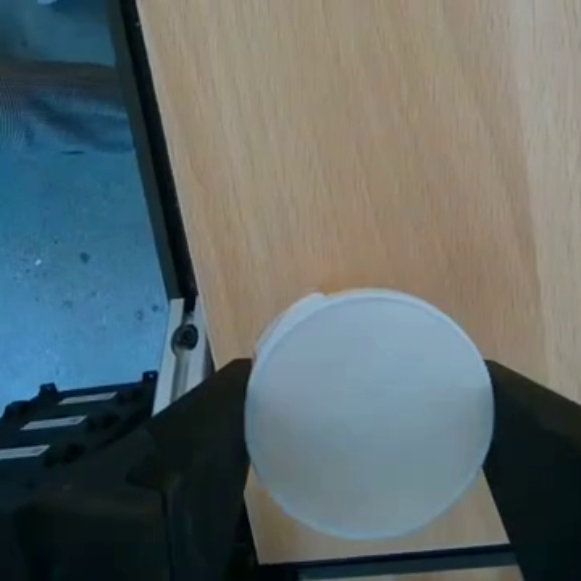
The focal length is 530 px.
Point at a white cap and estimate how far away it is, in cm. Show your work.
Position in the image: (370, 397)
Endpoints: (369, 289), (369, 538)
Apparent size = 538 - 289 = 249 px
Actual size ≈ 4.5 cm
Distance from the camera = focal length × actual size / apparent size = 530 × 4.5 / 249 = 9.6 cm
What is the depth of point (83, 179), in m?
1.056
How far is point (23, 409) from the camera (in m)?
0.386
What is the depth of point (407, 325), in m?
0.089
